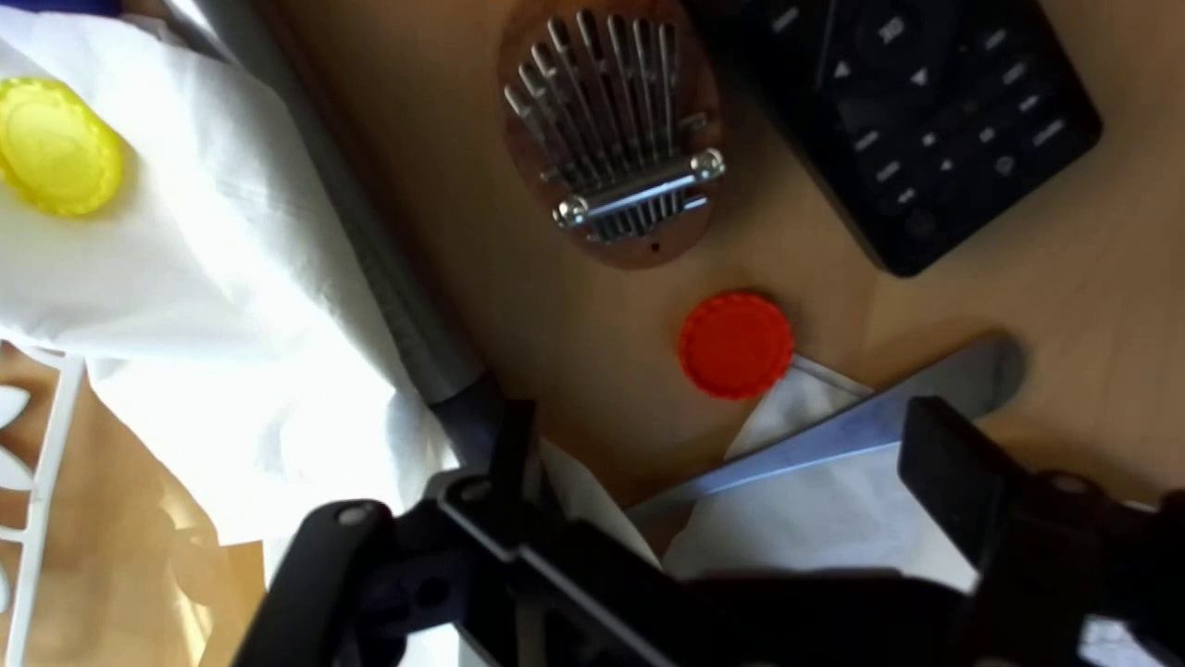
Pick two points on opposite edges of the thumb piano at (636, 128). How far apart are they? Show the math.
True size ≈ 4.9 cm
Edges: (508, 149), (718, 115)
Size in the image = √((718 − 508)² + (149 − 115)²) = 213 px
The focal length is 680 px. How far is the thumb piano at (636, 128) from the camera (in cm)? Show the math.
Depth = focal length × true size / size in the image = 680 × 4.9 / 213 = 15.6 cm
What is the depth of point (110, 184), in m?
0.159
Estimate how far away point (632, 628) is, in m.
0.078
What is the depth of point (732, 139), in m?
0.175
